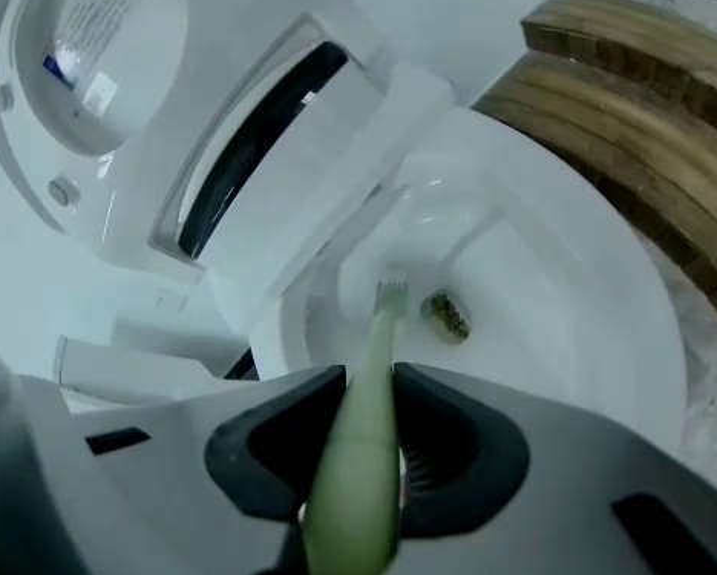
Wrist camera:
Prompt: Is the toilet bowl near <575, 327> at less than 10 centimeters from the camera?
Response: nope

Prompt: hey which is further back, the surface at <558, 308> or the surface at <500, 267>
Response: Between the surface at <558, 308> and the surface at <500, 267>, the more distant from the lens is the surface at <500, 267>.

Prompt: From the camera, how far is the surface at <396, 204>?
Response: The depth of the surface at <396, 204> is 32.5 centimeters.

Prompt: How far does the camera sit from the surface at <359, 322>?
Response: From where the picture was taken, the surface at <359, 322> is about 37.5 centimeters away.

